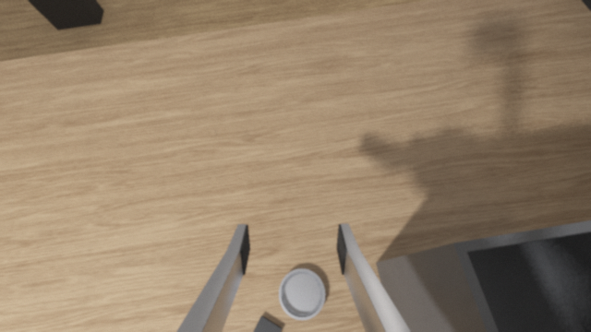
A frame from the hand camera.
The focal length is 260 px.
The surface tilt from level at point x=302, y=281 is 0 degrees.
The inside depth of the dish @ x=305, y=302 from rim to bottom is 0.008 metres.
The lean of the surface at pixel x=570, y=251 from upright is 0 degrees.
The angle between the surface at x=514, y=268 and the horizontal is 0 degrees.
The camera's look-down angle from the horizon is 67 degrees.
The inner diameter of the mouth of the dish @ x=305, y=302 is 0.047 metres.
